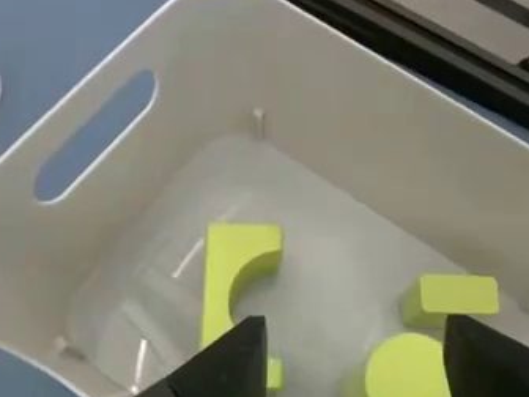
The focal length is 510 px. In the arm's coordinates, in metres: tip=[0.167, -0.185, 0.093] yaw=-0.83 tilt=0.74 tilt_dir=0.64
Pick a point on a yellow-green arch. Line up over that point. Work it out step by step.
Yellow-green arch: pixel (235, 278)
Spot straight below the gripper: (307, 387)
Gap right in the image ≈ -0.029 m
Gap up in the image ≈ 0.035 m
Image right, in the arm's axes = (cos(yaw), sin(yaw)) = (cos(-0.83), sin(-0.83)) = (0.675, -0.738)
Image up, in the arm's axes = (-sin(yaw), cos(yaw)) = (0.738, 0.675)
Move = gap right × image right + gap up × image up = -0.029 × (0.675, -0.738) + 0.035 × (0.738, 0.675) = (0.006, 0.045) m
Target = tip + move = (0.167, -0.185) + (0.006, 0.045) = (0.173, -0.140) m
Length of the move = √(0.006² + 0.045²) = 0.045 m
Lined up before the move (within 0.02 m)? 0.045 ≥ 0.02, so no
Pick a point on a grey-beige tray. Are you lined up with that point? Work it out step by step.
Grey-beige tray: pixel (318, 136)
Spot straight below the gripper: (307, 387)
Gap right in the image ≈ 0.001 m
Gap up in the image ≈ 0.098 m
Image right, in the arm's axes = (cos(yaw), sin(yaw)) = (cos(-0.83), sin(-0.83)) = (0.675, -0.738)
Image up, in the arm's axes = (-sin(yaw), cos(yaw)) = (0.738, 0.675)
Move = gap right × image right + gap up × image up = 0.001 × (0.675, -0.738) + 0.098 × (0.738, 0.675) = (0.073, 0.065) m
Target = tip + move = (0.167, -0.185) + (0.073, 0.065) = (0.240, -0.120) m
Length of the move = √(0.073² + 0.065²) = 0.098 m
Lined up (within 0.02 m)? 0.098 ≥ 0.02, so no
